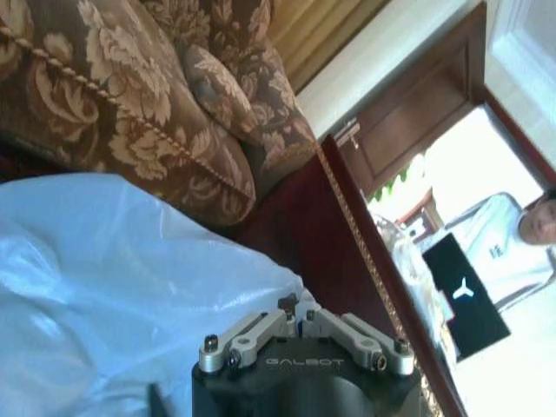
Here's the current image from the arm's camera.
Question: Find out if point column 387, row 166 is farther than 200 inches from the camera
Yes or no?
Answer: No

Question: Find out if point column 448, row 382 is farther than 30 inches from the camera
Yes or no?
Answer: No

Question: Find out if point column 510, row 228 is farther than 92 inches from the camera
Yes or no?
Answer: No

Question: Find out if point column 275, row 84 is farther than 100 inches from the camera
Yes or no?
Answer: No

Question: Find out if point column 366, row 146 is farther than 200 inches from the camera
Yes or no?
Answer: No

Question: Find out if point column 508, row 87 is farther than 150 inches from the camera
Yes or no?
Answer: No

